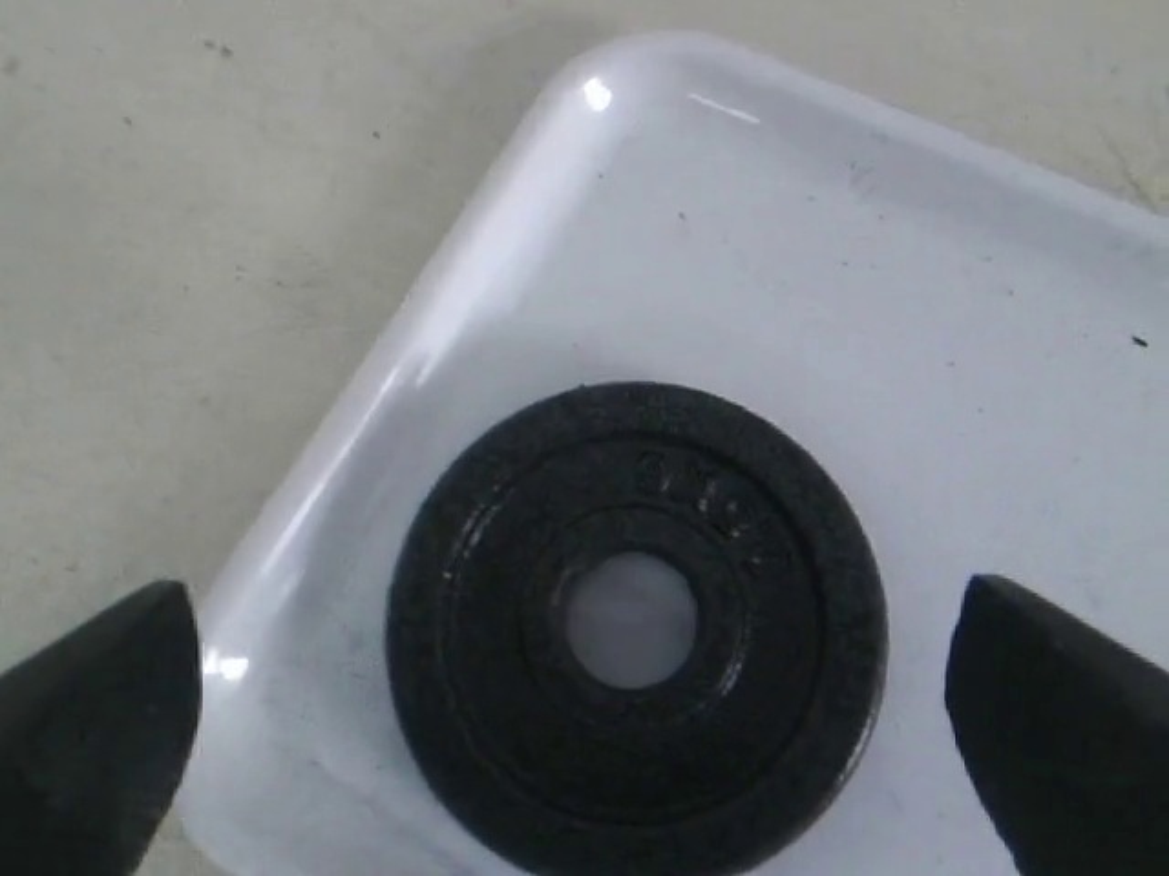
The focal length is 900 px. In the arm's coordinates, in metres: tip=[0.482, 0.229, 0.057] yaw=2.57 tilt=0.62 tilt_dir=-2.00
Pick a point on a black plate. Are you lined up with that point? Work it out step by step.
Black plate: at (495, 623)
Going straight down, the gripper lands at: (595, 640)
Error right in the image: about -0.017 m
Error up in the image: about 0.002 m
Image right, in the arm's axes = (cos(yaw), sin(yaw)) = (cos(2.57), sin(2.57)) = (-0.841, 0.541)
Image up, in the arm's axes = (-sin(yaw), cos(yaw)) = (-0.541, -0.841)
Move = error right * image right + error up * image up = -0.017 * (-0.841, 0.541) + 0.002 * (-0.541, -0.841) = (0.013, -0.011) m
New position = tip + move = (0.482, 0.229) + (0.013, -0.011) = (0.495, 0.218) m
Distance to move = sqrt(0.013^2 + (-0.011)^2) = 0.017 m
Lined up (within 0.02 m)? 0.017 < 0.02, so yes
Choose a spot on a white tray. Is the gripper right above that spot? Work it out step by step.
White tray: at (768, 239)
Going straight down, the gripper lands at: (595, 640)
Error right in the image: about 0.034 m
Error up in the image: about 0.081 m
Image right, in the arm's axes = (cos(yaw), sin(yaw)) = (cos(2.57), sin(2.57)) = (-0.841, 0.541)
Image up, in the arm's axes = (-sin(yaw), cos(yaw)) = (-0.541, -0.841)
Move = error right * image right + error up * image up = 0.034 * (-0.841, 0.541) + 0.081 * (-0.541, -0.841) = (-0.072, -0.050) m
New position = tip + move = (0.482, 0.229) + (-0.072, -0.050) = (0.410, 0.179) m
Distance to move = sqrt((-0.072)^2 + (-0.050)^2) = 0.088 m
Lined up (within 0.02 m)? 0.088 >= 0.02, so no
